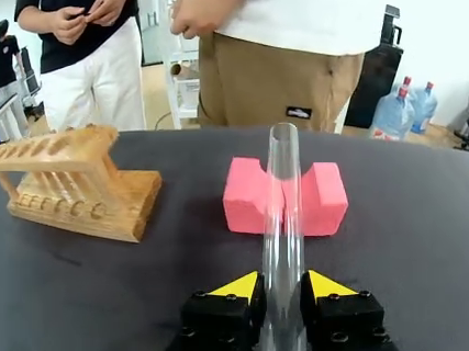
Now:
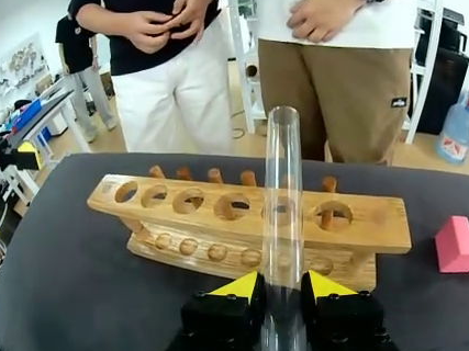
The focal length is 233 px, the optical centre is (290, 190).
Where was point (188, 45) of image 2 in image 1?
[104, 42]
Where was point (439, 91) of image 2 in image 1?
[370, 84]
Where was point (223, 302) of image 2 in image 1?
on the gripper
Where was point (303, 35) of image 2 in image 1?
[184, 24]
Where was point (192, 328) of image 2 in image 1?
on the gripper
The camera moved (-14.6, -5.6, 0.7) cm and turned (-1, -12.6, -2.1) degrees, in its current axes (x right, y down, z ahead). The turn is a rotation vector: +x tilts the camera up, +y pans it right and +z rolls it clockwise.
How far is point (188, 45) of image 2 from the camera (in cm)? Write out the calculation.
Match in image 1: (104, 42)
Lens distortion: too large to triangulate
Depth by eye ≈ 47.2 cm
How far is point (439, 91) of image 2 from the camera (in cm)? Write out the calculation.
Match in image 1: (370, 84)
Lens distortion: too large to triangulate
Depth by eye ≈ 125.7 cm
